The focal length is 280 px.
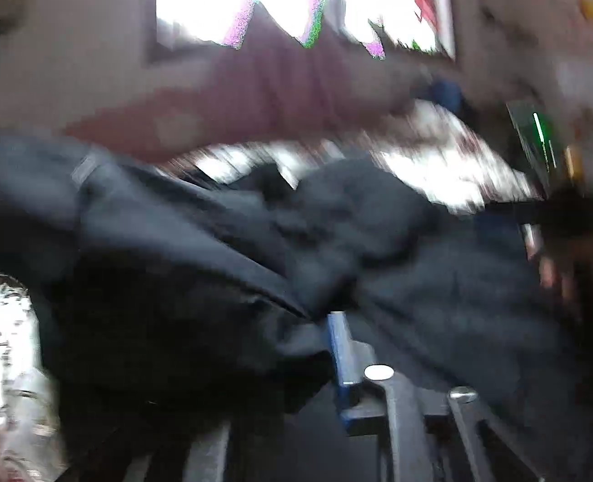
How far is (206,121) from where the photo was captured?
1.07 meters

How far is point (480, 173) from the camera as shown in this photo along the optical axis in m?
0.83

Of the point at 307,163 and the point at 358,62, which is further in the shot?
the point at 358,62

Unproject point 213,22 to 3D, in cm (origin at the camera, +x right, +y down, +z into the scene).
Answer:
(-36.6, -93.5, 90.0)

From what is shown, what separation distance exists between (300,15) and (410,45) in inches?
23.86

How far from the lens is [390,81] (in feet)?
4.01

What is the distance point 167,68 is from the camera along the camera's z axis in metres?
0.93

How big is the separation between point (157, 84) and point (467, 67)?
1719 millimetres

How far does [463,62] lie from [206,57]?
146.2 cm

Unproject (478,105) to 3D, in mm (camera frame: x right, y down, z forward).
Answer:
(1173, -897, 1405)

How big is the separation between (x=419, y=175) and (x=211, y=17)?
1.07 metres

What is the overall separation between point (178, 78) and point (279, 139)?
52.6cm

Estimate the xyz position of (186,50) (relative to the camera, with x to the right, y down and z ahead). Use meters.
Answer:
(-0.467, -0.801, 0.921)

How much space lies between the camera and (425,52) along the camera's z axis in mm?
1177

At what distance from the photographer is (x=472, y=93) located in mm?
1358

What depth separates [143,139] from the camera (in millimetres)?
1025

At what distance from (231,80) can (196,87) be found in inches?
5.98

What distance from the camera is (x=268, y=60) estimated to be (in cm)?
101.0

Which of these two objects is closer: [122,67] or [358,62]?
[122,67]

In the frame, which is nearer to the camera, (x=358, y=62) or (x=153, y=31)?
(x=153, y=31)

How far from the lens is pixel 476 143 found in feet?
3.05
